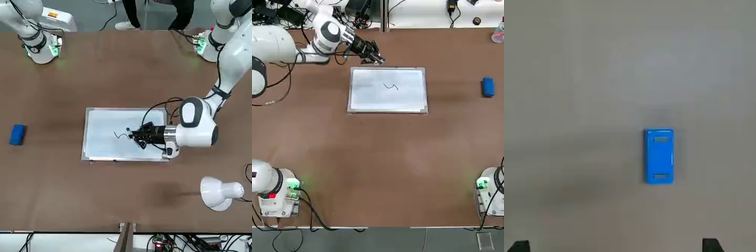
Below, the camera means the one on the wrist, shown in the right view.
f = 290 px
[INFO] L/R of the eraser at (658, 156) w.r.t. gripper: right
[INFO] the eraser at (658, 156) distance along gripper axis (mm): 413
